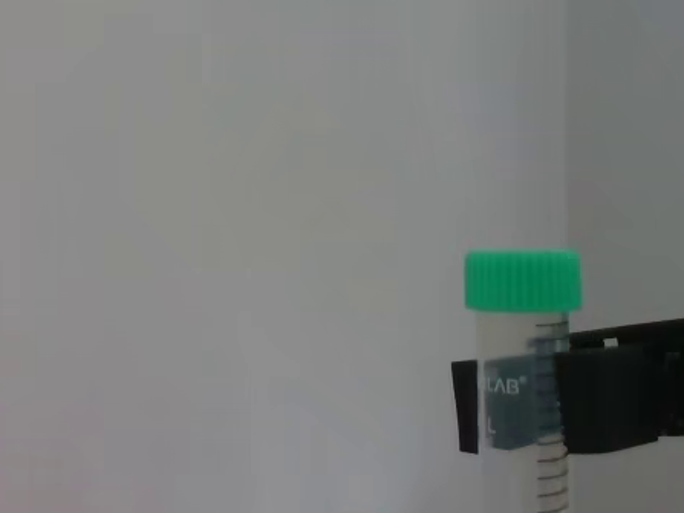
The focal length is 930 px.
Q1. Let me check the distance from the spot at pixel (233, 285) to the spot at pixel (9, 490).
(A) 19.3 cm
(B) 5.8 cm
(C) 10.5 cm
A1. (A)

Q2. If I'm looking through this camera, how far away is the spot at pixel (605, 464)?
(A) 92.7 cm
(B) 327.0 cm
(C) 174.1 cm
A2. (A)

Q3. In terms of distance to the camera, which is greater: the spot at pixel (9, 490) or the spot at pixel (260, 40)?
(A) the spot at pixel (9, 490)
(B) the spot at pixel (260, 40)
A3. (B)

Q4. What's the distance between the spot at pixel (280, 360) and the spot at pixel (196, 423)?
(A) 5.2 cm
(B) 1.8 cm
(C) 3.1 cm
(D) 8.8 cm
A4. (D)

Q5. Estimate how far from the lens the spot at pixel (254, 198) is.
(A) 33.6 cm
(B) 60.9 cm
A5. (B)

